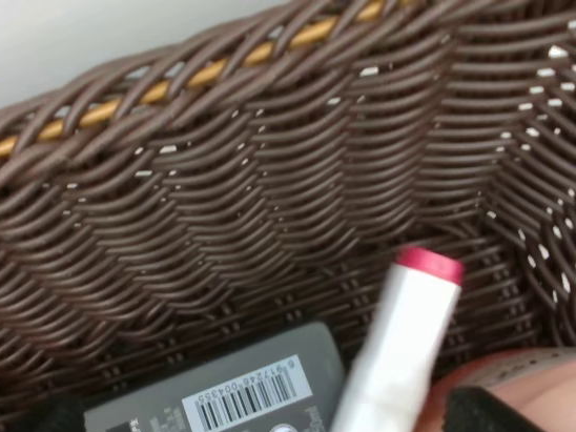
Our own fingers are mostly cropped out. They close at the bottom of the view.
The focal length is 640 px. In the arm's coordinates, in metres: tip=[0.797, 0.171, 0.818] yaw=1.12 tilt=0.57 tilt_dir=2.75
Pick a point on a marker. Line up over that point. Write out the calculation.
Marker: pixel (382, 390)
Where the gripper would land: (264, 399)
Gap right in the image: about 0.028 m
Gap up in the image: about 0.002 m
Image right, in the arm's axes = (cos(yaw), sin(yaw)) = (cos(1.12), sin(1.12)) = (0.436, 0.900)
Image up, in the arm's axes = (-sin(yaw), cos(yaw)) = (-0.900, 0.436)
Move = gap right * image right + gap up * image up = 0.028 * (0.436, 0.900) + 0.002 * (-0.900, 0.436) = (0.010, 0.026) m
Target = tip + move = (0.797, 0.171) + (0.010, 0.026) = (0.807, 0.197) m
Length of the move = sqrt(0.010^2 + 0.026^2) = 0.028 m
Lined up to begin with (within 0.02 m)? 0.028 >= 0.02, so no
